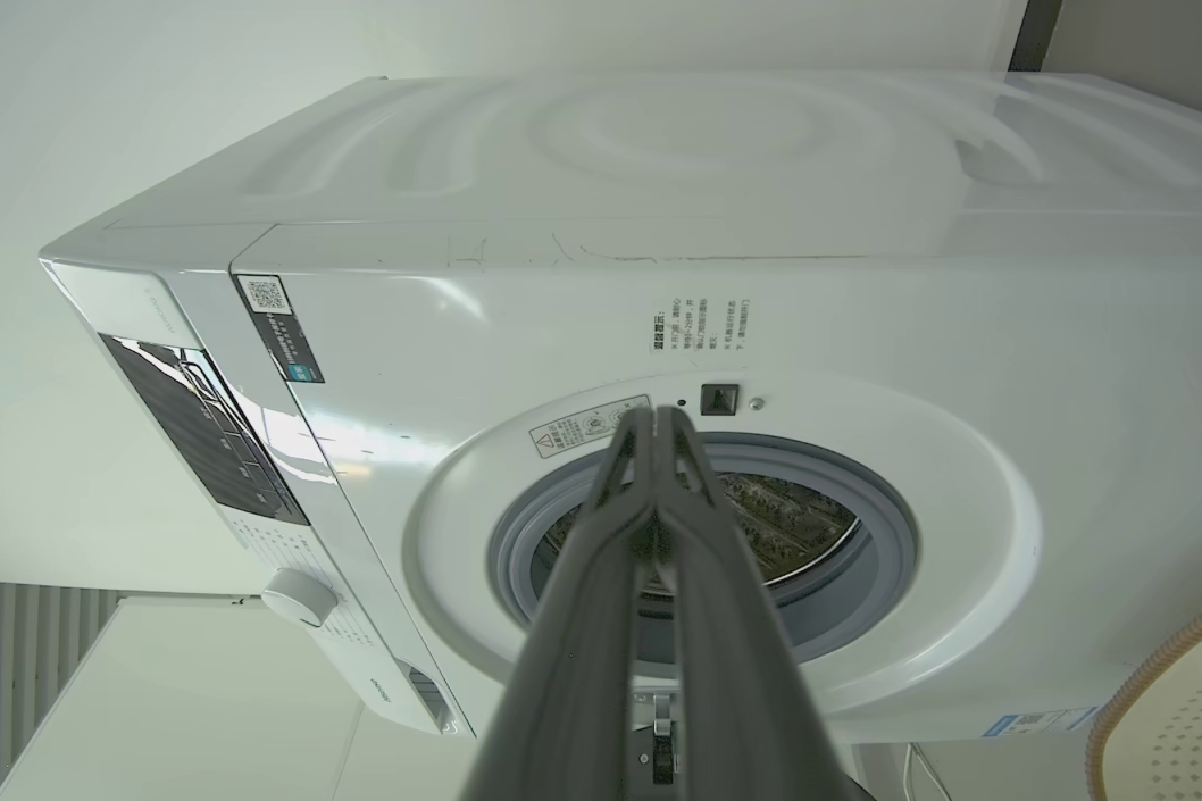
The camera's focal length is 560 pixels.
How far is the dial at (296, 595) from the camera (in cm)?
43.8
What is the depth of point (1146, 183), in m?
0.350
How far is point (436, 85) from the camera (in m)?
0.612
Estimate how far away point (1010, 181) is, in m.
0.352
